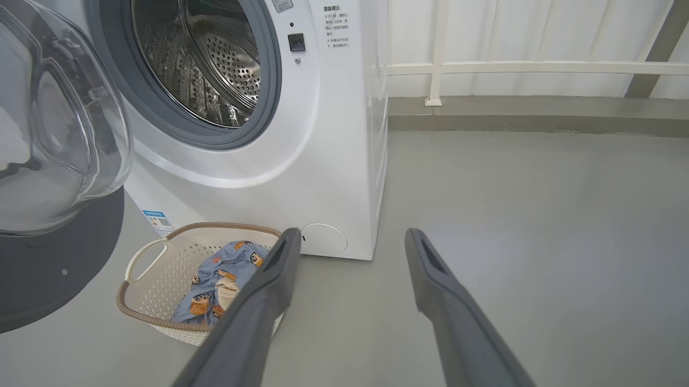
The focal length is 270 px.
**Question:** quick q: the white railing at 538,68 under 180 cm from the cam?
**Answer:** Yes.

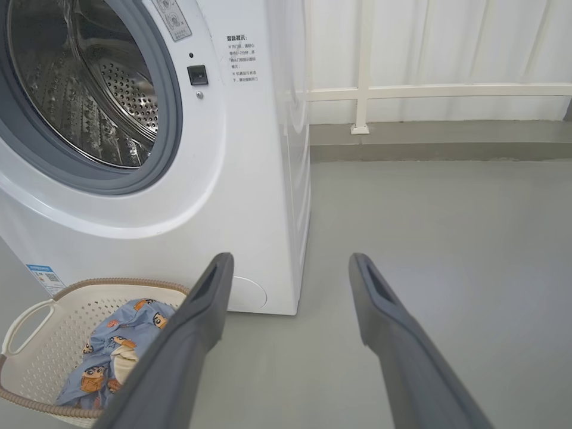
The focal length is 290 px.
**Question:** quick q: the white railing at 437,92 under 42 cm from the cam?
**Answer:** No.

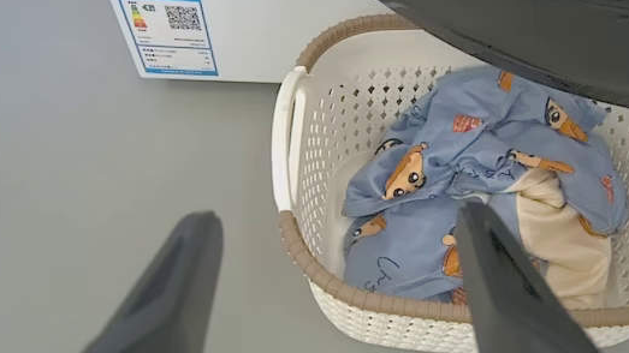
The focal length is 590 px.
**Question:** quick q: the basket at 405,327 under 25 cm from the cam?
**Answer:** No.

